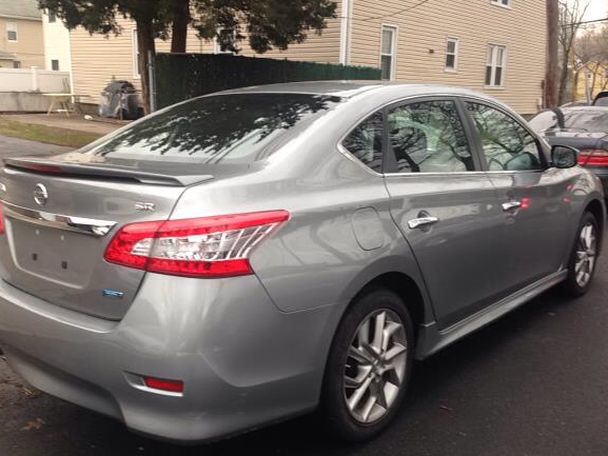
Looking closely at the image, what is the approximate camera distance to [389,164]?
319 centimetres

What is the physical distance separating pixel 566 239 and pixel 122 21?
20512mm

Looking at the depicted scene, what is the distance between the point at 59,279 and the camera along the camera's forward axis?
2576 millimetres

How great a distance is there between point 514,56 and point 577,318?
76.6ft

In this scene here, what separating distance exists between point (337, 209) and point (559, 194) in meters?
2.50

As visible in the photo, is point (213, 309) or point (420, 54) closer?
point (213, 309)

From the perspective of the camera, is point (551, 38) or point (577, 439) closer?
point (577, 439)

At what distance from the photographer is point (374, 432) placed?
119 inches

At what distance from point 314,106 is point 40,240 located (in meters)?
1.46

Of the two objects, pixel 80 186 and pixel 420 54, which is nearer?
pixel 80 186

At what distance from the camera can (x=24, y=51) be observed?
4683cm

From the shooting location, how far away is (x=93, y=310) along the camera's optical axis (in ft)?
8.04

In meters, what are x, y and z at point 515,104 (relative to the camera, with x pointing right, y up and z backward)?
(8.96, 5.22, -26.80)

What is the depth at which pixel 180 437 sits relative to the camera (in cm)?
229

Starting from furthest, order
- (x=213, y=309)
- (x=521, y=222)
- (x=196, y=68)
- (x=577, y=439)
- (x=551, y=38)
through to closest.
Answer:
(x=551, y=38) > (x=196, y=68) > (x=521, y=222) > (x=577, y=439) > (x=213, y=309)

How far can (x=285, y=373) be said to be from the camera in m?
2.48

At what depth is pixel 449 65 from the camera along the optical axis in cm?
2199

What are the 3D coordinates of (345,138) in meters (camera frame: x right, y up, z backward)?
(0.20, 0.43, -3.00)

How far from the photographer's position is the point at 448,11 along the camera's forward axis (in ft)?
68.9

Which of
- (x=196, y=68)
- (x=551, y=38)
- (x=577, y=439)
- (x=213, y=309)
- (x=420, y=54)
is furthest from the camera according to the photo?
(x=420, y=54)

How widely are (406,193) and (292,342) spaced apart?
106 cm

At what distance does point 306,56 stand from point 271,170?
15431 millimetres

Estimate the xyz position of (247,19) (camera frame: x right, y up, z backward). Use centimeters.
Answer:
(-112, 410, -1239)
